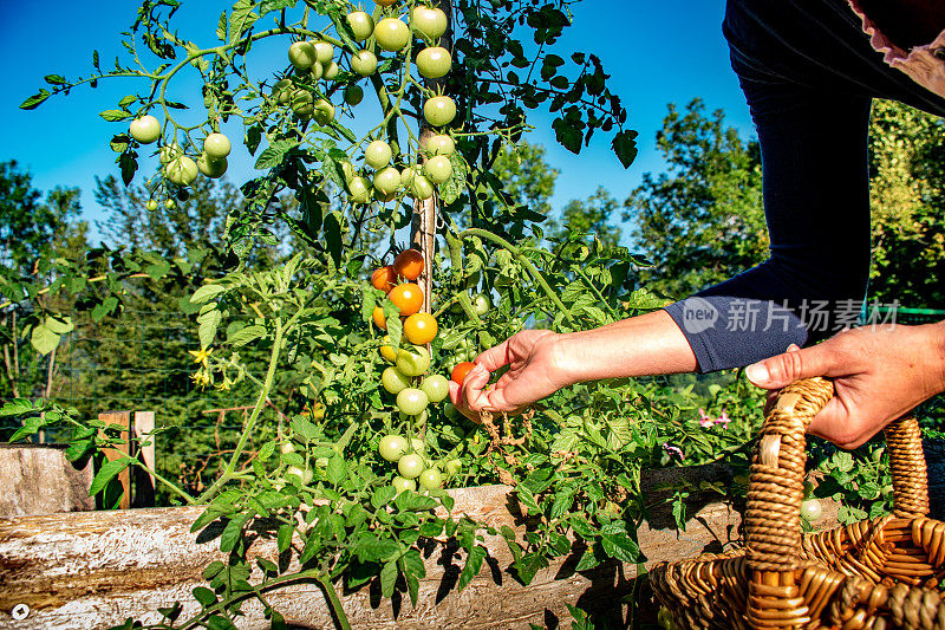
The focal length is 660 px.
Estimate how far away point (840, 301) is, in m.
0.991
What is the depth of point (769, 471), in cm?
62.8
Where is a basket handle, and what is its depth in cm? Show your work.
Pixel: (790, 475)
Endpoints: (745, 511), (918, 423)
Span in pixels = √((918 - 745)² + (511 - 423)²) = 194 px
Physical span ≈ 18.6 cm
Distance from the camera = focal length · physical span / span in pixels = 660 · 18.6 / 194 = 63.3 cm
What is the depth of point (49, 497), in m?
0.788
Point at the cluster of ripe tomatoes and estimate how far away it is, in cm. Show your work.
Pixel: (411, 375)
Endpoints: (402, 252), (423, 488)
Span in pixels = √((423 - 402)² + (488 - 252)²) = 237 px
Physical span ≈ 32.3 cm
Distance from the camera = focal length · physical span / span in pixels = 660 · 32.3 / 237 = 89.9 cm
